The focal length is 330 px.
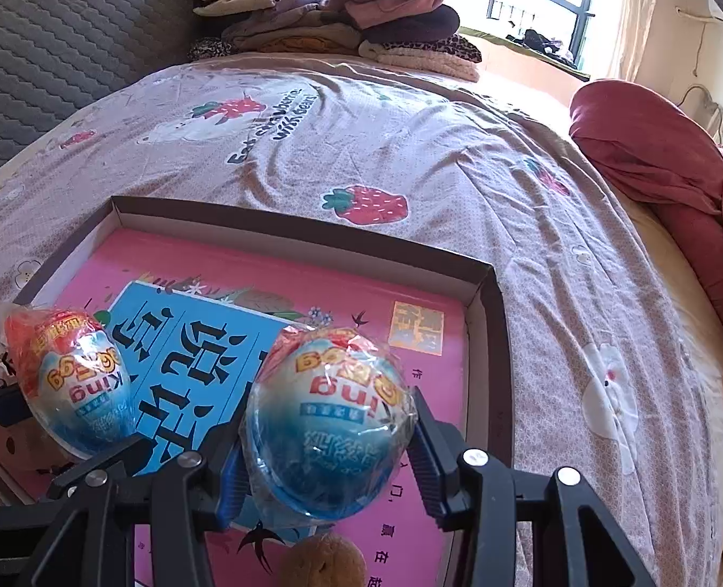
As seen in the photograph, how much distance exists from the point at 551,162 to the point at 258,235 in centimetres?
44.6

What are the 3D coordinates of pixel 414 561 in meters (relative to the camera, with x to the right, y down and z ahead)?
(0.026, 0.115, 0.106)

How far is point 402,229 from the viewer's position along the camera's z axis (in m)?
0.259

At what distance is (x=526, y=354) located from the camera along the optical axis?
19.5 centimetres

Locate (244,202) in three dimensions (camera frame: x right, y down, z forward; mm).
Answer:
(-97, -78, 256)

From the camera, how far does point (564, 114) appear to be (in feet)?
2.619

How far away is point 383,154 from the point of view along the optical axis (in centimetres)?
33.7

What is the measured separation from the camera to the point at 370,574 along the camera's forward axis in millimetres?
100

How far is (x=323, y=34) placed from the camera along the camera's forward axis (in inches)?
31.96

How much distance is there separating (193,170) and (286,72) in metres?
0.424

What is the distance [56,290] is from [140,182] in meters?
0.141

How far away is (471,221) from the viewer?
0.920ft

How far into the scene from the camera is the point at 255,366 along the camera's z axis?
0.162 metres

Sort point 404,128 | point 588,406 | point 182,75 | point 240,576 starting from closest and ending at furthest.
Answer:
point 240,576
point 588,406
point 404,128
point 182,75

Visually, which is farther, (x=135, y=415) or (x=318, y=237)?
(x=318, y=237)

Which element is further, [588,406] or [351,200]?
[351,200]

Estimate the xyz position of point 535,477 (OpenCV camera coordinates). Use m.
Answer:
(0.050, 0.050, 0.071)

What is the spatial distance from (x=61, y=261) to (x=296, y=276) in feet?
0.611

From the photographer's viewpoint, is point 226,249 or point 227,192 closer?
point 226,249

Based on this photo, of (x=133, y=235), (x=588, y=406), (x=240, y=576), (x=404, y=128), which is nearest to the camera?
(x=240, y=576)

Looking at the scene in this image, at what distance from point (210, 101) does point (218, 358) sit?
1.477ft

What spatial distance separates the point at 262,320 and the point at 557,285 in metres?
0.232

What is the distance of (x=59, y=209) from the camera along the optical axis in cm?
22.7
